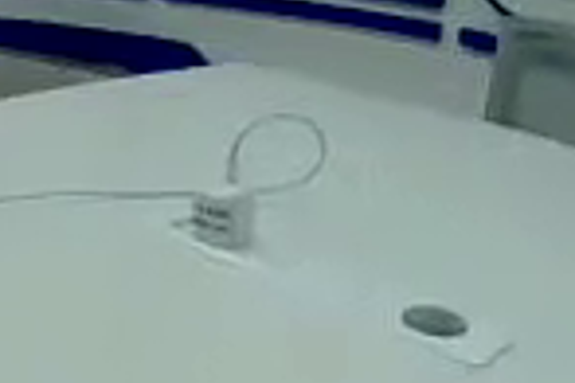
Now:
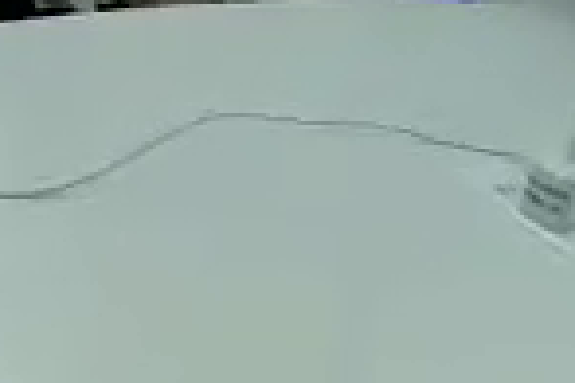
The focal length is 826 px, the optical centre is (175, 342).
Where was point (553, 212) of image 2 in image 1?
[220, 232]
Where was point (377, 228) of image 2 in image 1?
[53, 276]
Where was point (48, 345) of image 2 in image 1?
out of view
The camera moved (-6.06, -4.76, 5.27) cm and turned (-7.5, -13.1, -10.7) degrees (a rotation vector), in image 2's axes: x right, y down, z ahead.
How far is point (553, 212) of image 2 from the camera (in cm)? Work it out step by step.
Same point in image 1: (220, 232)
Lens distortion: too large to triangulate
Depth by eye ~ 47.0 cm
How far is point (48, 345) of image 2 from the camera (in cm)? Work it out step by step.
Same point in image 1: out of view, so can't triangulate
Depth by eye ~ 36.1 cm
